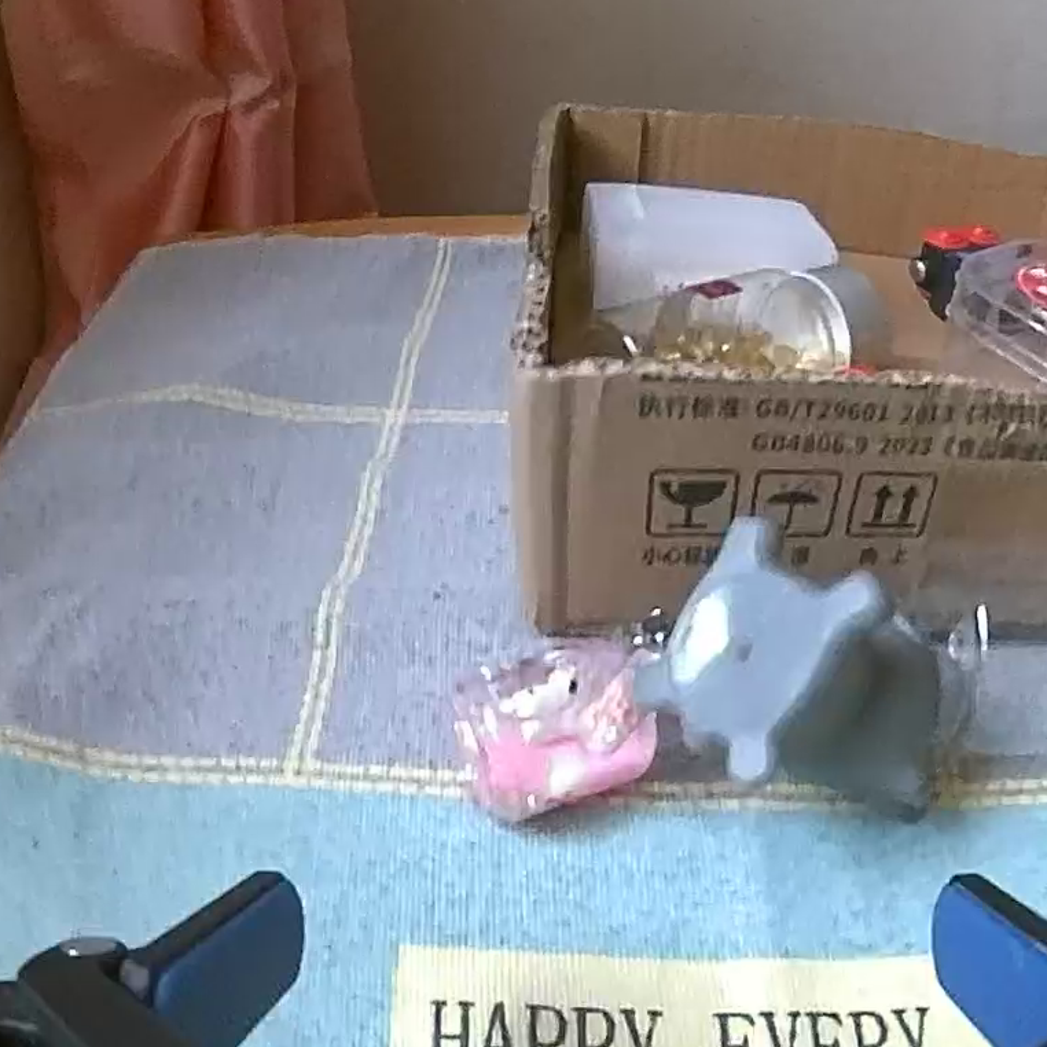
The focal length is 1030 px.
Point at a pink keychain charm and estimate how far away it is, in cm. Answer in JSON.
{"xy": [550, 727], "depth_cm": 21.1}
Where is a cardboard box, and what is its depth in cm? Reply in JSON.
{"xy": [1046, 510], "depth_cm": 23.8}
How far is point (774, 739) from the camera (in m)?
0.178
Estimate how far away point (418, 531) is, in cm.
28.8
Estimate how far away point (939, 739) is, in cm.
20.6
